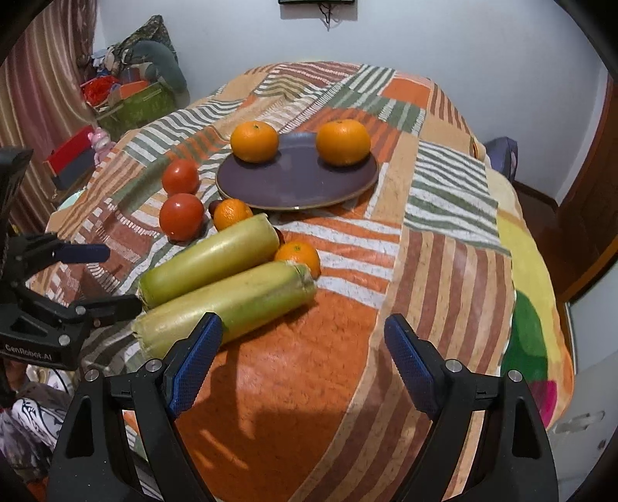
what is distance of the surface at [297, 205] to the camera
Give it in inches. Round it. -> 9 inches
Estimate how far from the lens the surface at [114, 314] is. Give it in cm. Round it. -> 11 centimeters
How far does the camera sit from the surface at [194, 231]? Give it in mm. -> 205 millimeters
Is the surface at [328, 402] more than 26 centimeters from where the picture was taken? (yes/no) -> no
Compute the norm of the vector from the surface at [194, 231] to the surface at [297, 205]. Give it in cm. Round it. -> 10 centimeters
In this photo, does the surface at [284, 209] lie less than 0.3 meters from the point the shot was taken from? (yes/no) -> yes
